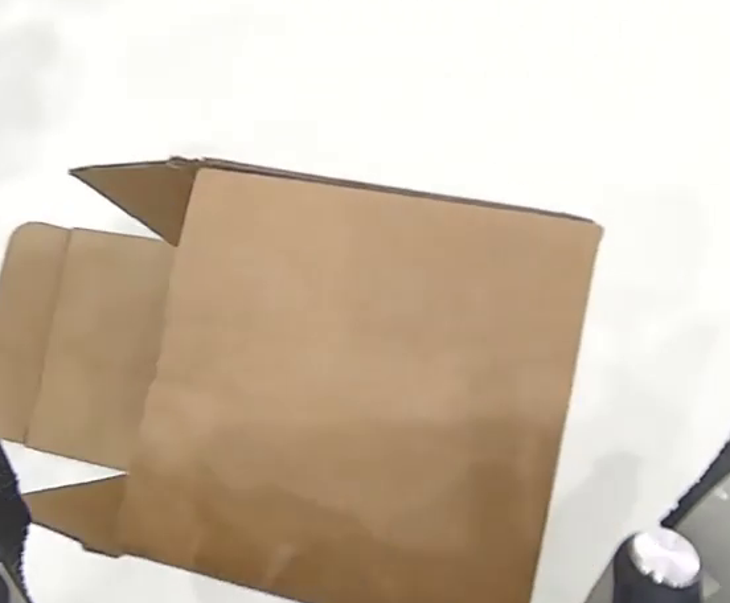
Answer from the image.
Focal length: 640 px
- checking depth order, the point at 94,89 or the point at 126,597 nearer the camera?
- The point at 126,597
- the point at 567,284 or the point at 135,70 nearer to camera
- The point at 567,284
- What's the camera depth reading for the point at 467,143? Give it in centimeters.
- 21.6 cm
- Compared with the point at 639,563, is the point at 544,196 closer to the camera? Return a boolean.
- False
- distance from the point at 567,284 to the point at 544,196? Give it in centimeters.
- 9.5 cm
